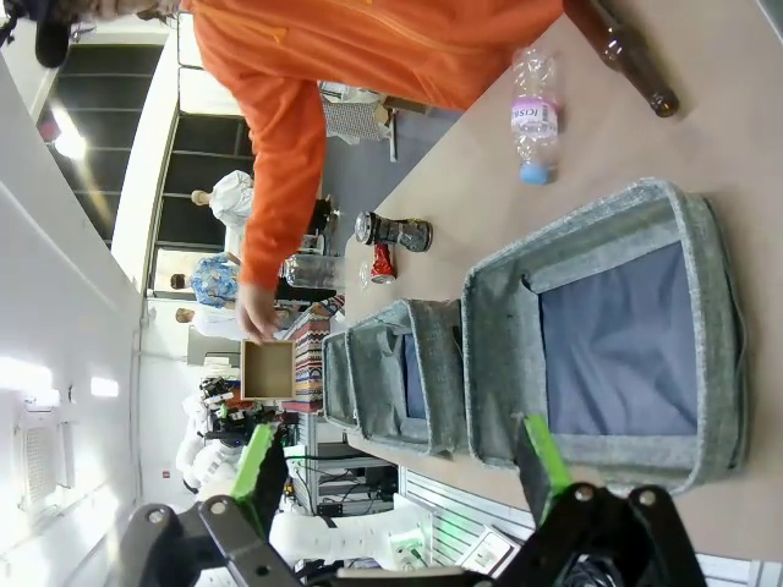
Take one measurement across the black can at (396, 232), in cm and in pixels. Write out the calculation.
Physical size ≈ 13.7 cm
Edge pixels: (355, 226), (431, 238)
Size in the image = sqrt((431 - 355)^2 + (238 - 226)^2) = 77 px
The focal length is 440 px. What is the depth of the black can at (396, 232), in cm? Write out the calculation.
Distance from the camera = focal length * physical size / size in the image = 440 * 13.7 / 77 = 78.3 cm
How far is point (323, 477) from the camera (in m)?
2.506
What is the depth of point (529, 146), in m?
0.471
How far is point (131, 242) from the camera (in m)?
5.383
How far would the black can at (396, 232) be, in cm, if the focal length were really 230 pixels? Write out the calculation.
Distance from the camera = focal length * physical size / size in the image = 230 * 13.7 / 77 = 40.9 cm
